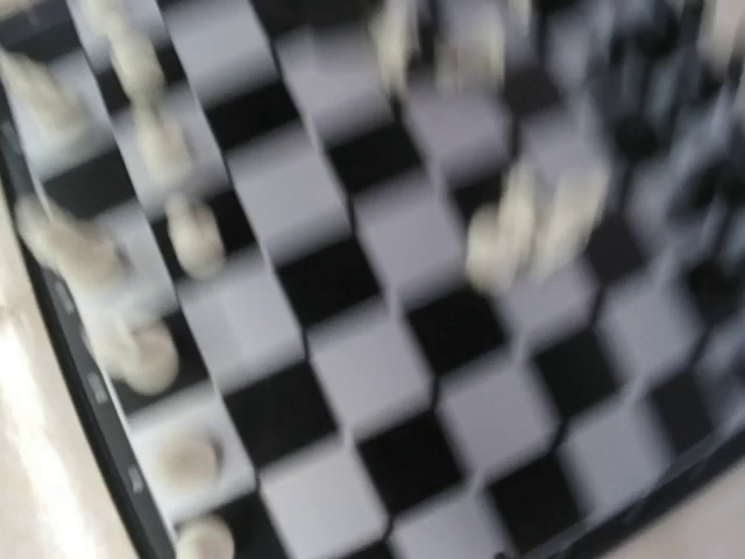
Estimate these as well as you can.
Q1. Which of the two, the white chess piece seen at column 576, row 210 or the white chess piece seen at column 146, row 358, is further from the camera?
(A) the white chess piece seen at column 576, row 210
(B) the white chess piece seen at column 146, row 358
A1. A

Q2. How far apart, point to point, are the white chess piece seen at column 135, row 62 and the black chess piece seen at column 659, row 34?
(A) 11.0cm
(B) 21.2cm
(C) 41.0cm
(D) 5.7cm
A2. B

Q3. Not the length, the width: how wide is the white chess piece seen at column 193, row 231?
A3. 1.6cm

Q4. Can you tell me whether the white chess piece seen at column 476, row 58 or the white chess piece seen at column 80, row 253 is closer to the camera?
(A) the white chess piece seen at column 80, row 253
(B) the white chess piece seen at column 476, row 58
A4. A

